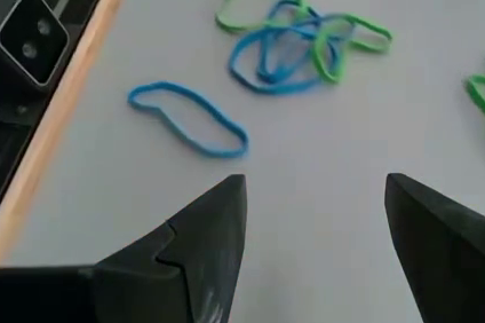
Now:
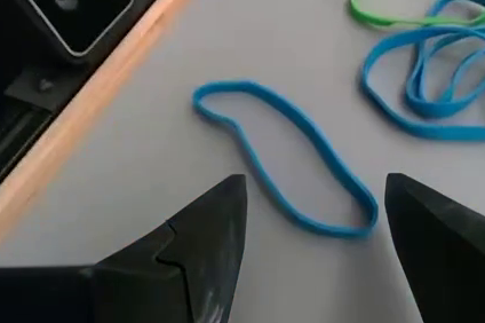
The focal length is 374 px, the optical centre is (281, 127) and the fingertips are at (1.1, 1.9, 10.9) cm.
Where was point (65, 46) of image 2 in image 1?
[35, 81]
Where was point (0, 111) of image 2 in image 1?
out of view
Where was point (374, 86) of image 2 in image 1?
[238, 69]
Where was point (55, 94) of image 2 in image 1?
[30, 114]
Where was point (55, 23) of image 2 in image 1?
[27, 68]
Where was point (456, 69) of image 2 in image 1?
[287, 49]
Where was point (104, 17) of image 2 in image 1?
[54, 56]
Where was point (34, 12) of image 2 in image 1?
[15, 64]
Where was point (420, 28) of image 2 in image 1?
[262, 28]
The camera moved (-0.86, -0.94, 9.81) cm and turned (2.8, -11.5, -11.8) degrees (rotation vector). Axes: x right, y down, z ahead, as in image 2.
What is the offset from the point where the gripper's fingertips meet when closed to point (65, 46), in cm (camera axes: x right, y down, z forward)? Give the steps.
Match in image 1: (35, 81)
Lens distortion: small
Corrected for the turn = (35, 81) rotated by (-2.8, 11.5, 11.8) degrees = (143, 66)
Parallax in x = 143 - 65 = 78 px
Pixels from centre = 143 - 281 = -138 px
Depth = (focal length · move right - pixels from centre · move ahead) / parallax = (374 · (-0.86) - (-138) · 9.81) / 78 = (-321.64 - (-1353.78)) / 78 = 1032.14 / 78 = 13.2 cm
Right of the camera = (x - centre x) · depth / focal length = (65 - 281) · 13.2 / 374 = -7.6 cm
Down from the camera = (y - centre y) · depth / focal length = (46 - 127) · 13.2 / 374 = -2.9 cm
From the fingertips = (right, down, depth) - fingertips = (-7.6, -2.9, 13.2) - (1.1, 1.9, 10.9) = (-8.7, -4.8, 2.3) cm
Between the fingers? no
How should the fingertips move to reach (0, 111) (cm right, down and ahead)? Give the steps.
Match in image 1: out of view, so can't triangulate
Depth by eye ≈ 14.8 cm
Right of the camera ≈ -11.3 cm
Down from the camera ≈ -0.6 cm
From the fingertips = (right, down, depth) - fingertips = (-11.3, -0.6, 14.8) - (1.1, 1.9, 10.9) = (-12.4, -2.5, 3.9) cm
Between the fingers? no
